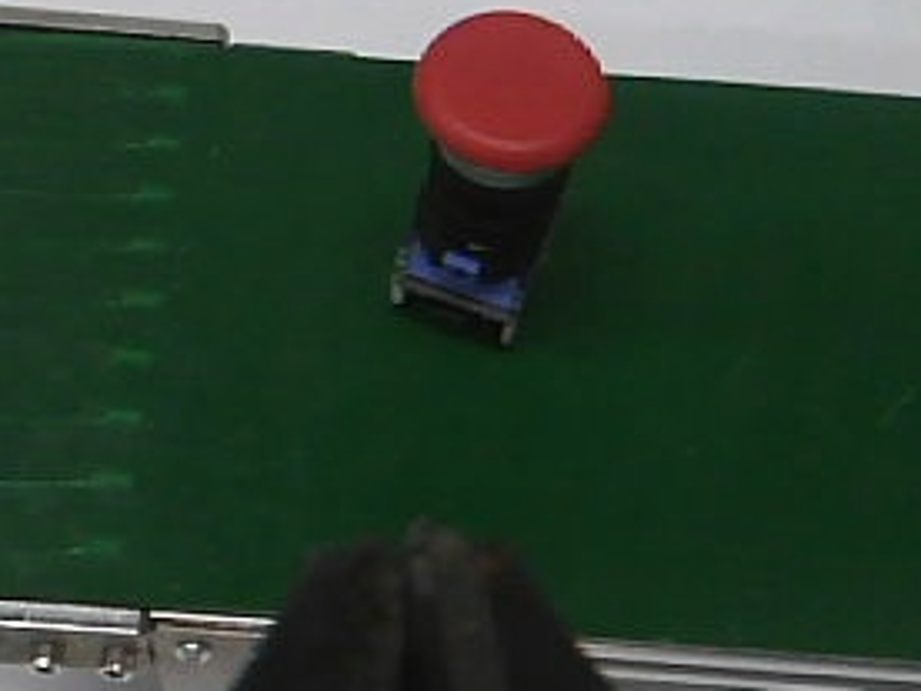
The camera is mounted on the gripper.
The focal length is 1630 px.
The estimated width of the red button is 37 millimeters.
